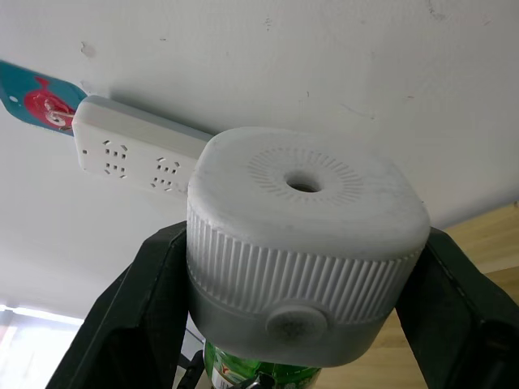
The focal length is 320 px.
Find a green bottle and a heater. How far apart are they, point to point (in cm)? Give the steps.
Green bottle: pixel (252, 374), depth ≈ 9.0 cm
Heater: pixel (304, 244), depth ≈ 6.2 cm
Gap across the image ≈ 4.3 cm
Depth gap = 9.0 - 6.2 = 2.8 cm
Straight-line distance = √(gap across the image² + depth gap²) = √(4.3² + 2.8²) = 5.1 cm
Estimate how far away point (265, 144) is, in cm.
9.3
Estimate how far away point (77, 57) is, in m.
0.216
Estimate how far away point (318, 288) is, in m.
0.065
